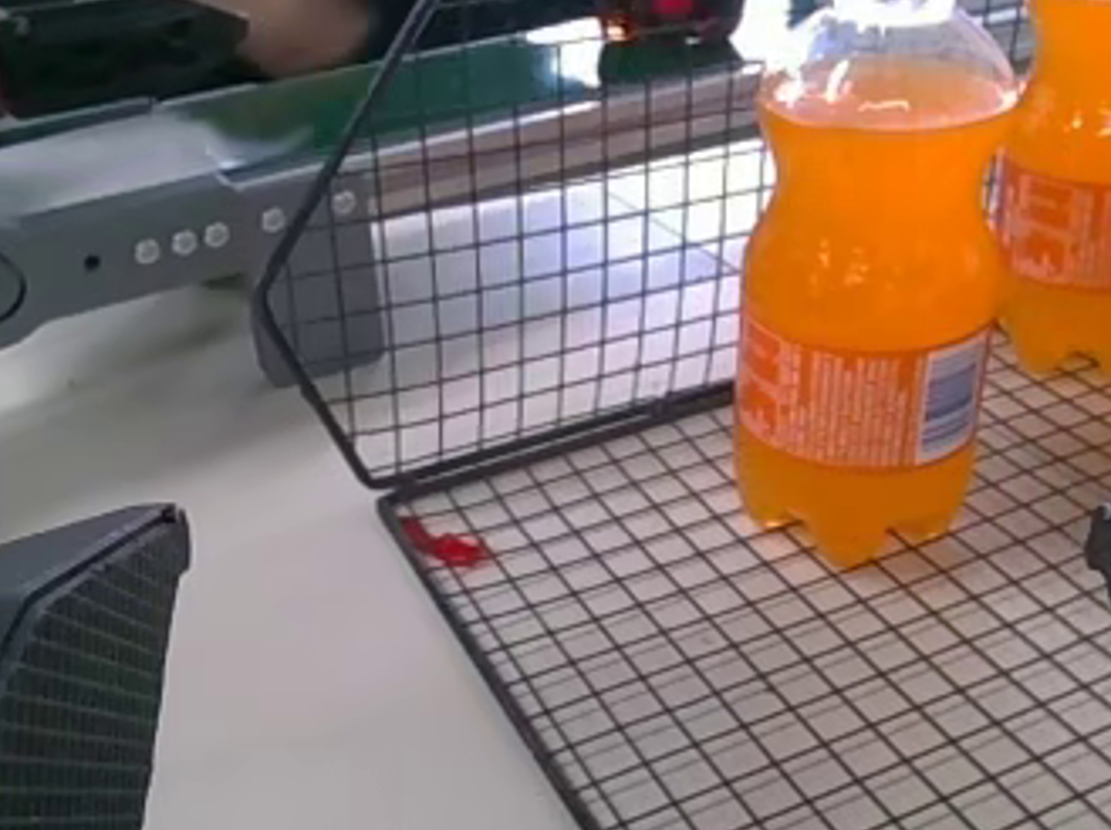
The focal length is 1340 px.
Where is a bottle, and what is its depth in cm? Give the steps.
Location: (872, 278)
Edge pixels: (765, 216), (990, 233)
Size in pixels = √((990 − 765)² + (233 − 216)²) = 226 px
Physical size ≈ 5.2 cm
Distance from the camera = focal length × physical size / size in pixels = 1340 × 5.2 / 226 = 30.8 cm
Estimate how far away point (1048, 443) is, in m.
0.390
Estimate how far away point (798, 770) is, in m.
0.291
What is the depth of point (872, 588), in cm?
34.3
